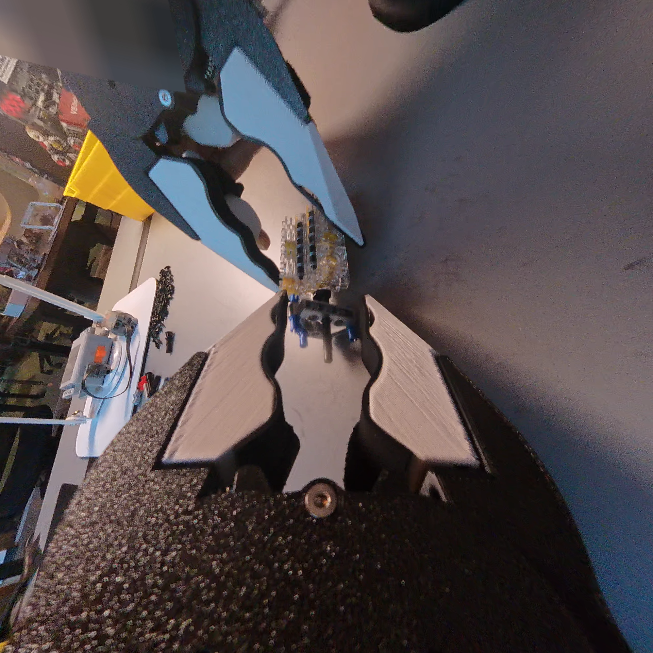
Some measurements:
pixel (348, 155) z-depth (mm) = 214
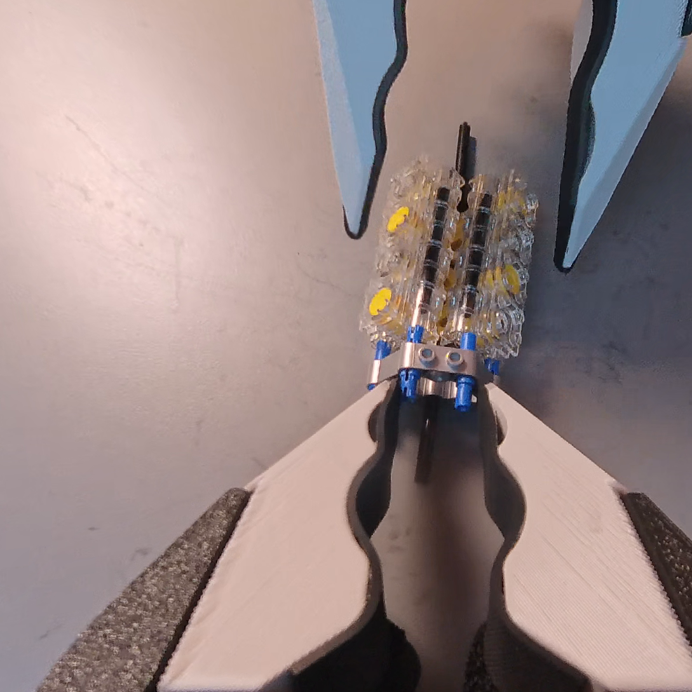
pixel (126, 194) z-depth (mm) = 217
